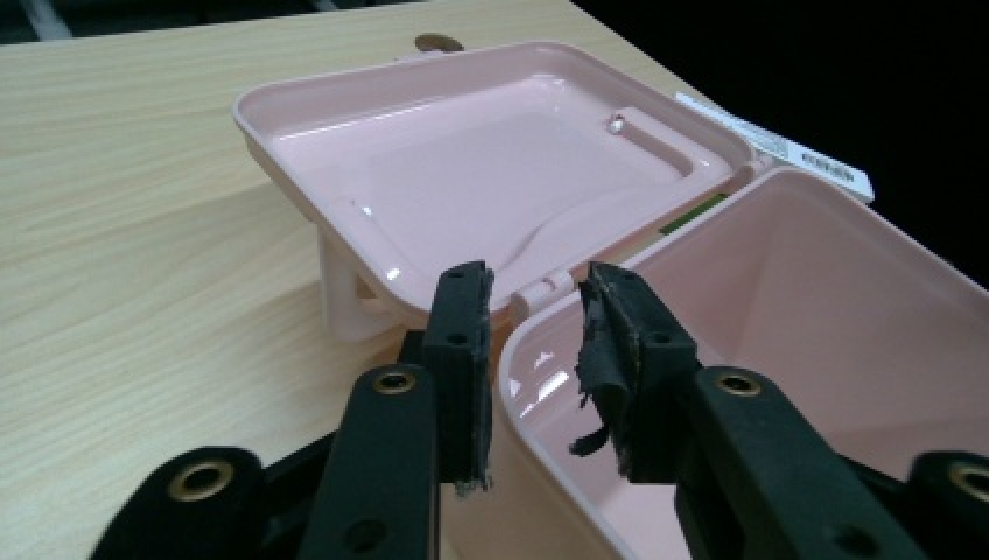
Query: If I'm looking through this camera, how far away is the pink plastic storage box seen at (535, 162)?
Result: 10.2 inches
